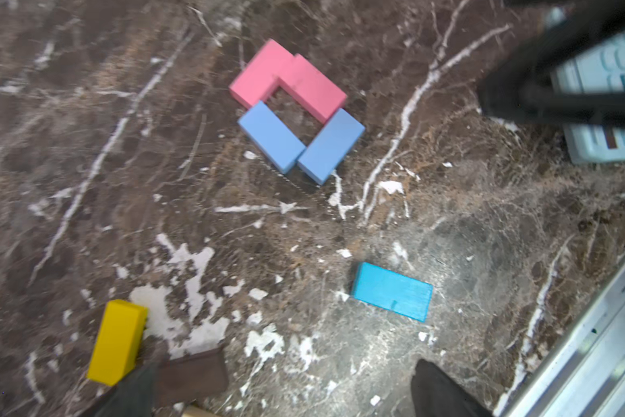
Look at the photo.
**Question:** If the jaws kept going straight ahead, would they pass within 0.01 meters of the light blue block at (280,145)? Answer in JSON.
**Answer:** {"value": false}

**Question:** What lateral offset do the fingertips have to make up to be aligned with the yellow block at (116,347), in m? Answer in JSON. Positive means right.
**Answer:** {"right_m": -0.141}

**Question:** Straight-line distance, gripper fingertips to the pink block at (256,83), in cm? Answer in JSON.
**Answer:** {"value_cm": 23.3}

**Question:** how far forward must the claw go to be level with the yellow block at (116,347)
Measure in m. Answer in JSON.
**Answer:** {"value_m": 0.097}

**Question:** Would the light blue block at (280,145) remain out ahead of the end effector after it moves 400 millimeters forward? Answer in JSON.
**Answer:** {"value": false}

